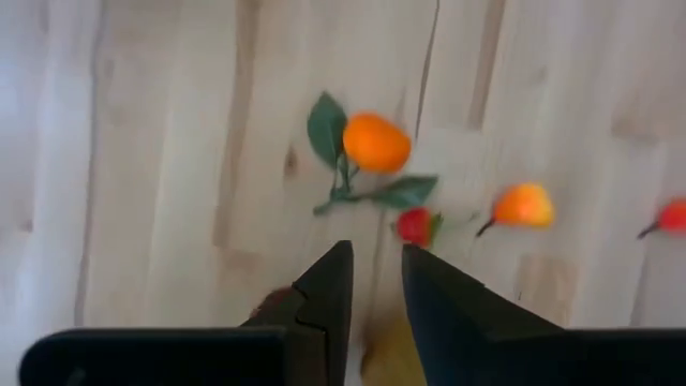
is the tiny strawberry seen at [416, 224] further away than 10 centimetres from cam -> Yes
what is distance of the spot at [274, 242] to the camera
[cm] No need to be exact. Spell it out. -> Twenty-five centimetres
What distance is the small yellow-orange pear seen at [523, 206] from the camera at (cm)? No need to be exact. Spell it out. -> Twenty-two centimetres
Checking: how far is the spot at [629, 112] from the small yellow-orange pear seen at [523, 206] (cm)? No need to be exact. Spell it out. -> Eleven centimetres
